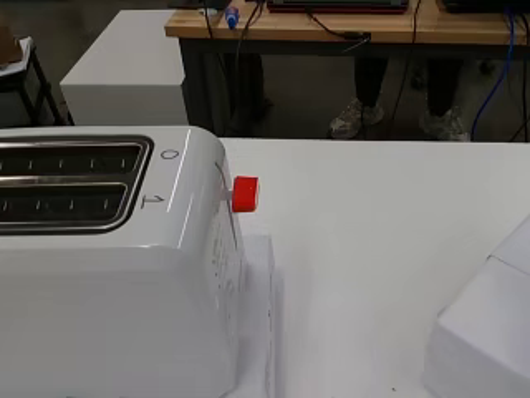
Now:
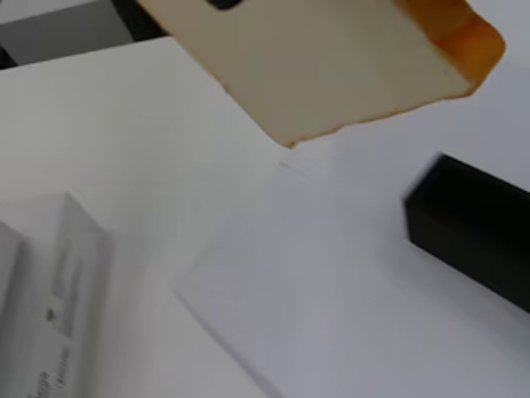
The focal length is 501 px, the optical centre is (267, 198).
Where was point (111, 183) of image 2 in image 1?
[271, 228]
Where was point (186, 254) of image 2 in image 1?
[340, 286]
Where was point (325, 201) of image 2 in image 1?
[441, 265]
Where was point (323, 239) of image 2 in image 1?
[444, 290]
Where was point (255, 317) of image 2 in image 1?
[401, 334]
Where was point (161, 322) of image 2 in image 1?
[329, 330]
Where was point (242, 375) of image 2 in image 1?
[398, 371]
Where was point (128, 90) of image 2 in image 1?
[272, 163]
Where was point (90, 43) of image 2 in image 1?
[149, 110]
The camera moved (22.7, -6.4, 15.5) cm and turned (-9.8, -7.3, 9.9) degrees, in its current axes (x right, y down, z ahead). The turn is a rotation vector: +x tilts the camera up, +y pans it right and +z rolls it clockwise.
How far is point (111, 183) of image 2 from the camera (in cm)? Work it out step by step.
Same point in image 1: (271, 228)
Lens distortion: small
Corrected for the turn = (271, 228) rotated by (9.8, 7.3, -9.9) degrees = (333, 135)
Shift in x = 333 - 111 = 222 px
Pixels from centre = 333 - 267 = 66 px
Depth = (focal length * move right - pixels from centre * move ahead) / shift = (501 * 22.7 - 66 * 15.5) / 222 = (11372.7 - 1023) / 222 = 10349.7 / 222 = 46.6 cm
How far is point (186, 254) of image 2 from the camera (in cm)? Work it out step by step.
Same point in image 1: (340, 286)
Lens distortion: small
Corrected for the turn = (340, 286) rotated by (9.8, 7.3, -9.9) degrees = (412, 181)
Shift in x = 412 - 186 = 226 px
Pixels from centre = 412 - 267 = 145 px
Depth = (focal length * move right - pixels from centre * move ahead) / shift = (501 * 22.7 - 145 * 15.5) / 226 = (11372.7 - 2247.5) / 226 = 9125.2 / 226 = 40.4 cm
